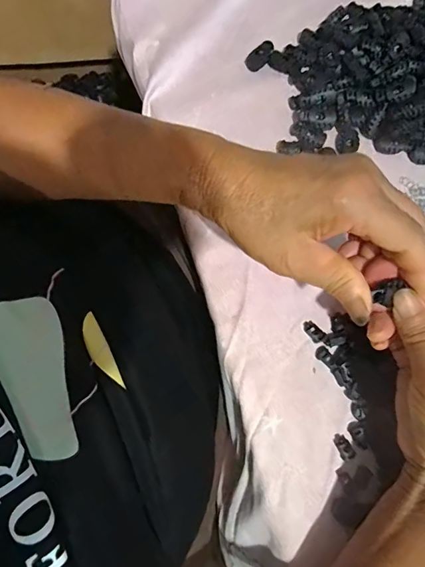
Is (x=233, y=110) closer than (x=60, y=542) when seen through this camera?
No

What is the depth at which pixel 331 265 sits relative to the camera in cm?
23.9

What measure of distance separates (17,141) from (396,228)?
0.726ft

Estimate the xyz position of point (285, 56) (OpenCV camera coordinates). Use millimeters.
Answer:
(63, -194, 362)

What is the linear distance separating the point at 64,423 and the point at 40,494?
3.6 cm

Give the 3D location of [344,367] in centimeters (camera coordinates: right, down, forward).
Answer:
(9.5, 6.1, 30.6)

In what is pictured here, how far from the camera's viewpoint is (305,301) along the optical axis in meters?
0.328

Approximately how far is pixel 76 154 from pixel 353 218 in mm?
166

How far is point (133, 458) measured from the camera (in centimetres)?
24.0

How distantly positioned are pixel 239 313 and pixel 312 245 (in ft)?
0.340

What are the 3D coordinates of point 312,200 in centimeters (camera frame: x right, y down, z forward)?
(5.2, -4.3, 21.8)

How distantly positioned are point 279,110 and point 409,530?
317mm

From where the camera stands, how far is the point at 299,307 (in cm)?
32.7

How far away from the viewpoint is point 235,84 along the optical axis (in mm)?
363

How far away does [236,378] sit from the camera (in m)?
0.315

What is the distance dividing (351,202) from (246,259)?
129 mm

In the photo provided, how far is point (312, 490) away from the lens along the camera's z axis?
0.979ft

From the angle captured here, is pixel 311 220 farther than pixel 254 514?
No

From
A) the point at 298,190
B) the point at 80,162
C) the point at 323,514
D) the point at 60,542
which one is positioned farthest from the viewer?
the point at 323,514

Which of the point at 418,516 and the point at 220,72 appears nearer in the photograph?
the point at 418,516

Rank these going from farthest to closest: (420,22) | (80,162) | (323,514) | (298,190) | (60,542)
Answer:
(420,22)
(323,514)
(80,162)
(298,190)
(60,542)

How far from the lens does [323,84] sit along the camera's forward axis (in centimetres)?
34.5

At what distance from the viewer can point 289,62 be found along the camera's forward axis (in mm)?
360
